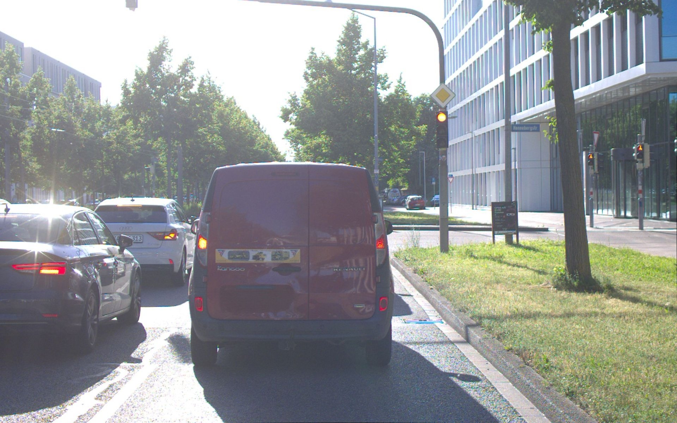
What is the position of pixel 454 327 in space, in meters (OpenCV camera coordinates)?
(1.39, 1.41, 14.21)

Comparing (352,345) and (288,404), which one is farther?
(352,345)

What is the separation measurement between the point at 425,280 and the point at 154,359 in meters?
9.12

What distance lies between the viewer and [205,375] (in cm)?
1010

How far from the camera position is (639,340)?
11330 mm

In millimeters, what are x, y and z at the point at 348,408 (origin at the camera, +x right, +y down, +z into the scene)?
(87, 1423, 8617)

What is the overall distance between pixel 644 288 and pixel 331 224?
31.5 ft

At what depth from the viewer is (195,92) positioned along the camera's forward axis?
234 ft

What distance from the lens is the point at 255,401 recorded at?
8.88 m

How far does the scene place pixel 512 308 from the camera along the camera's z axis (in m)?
14.3

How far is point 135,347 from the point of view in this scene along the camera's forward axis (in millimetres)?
11936

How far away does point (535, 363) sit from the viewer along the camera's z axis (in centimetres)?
1000

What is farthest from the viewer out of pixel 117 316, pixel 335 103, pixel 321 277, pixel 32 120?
pixel 32 120

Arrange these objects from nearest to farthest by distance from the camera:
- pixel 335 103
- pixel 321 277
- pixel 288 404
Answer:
pixel 288 404 < pixel 321 277 < pixel 335 103

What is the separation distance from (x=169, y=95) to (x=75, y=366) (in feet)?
207

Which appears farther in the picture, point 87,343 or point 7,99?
point 7,99

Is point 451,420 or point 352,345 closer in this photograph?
point 451,420

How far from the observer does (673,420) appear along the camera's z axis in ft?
24.1

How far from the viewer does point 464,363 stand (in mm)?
11092

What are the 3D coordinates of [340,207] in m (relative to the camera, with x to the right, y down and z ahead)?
(0.04, 0.01, 10.01)

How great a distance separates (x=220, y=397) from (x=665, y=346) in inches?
171

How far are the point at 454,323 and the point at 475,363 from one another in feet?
12.0

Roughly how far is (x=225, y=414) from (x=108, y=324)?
3782mm
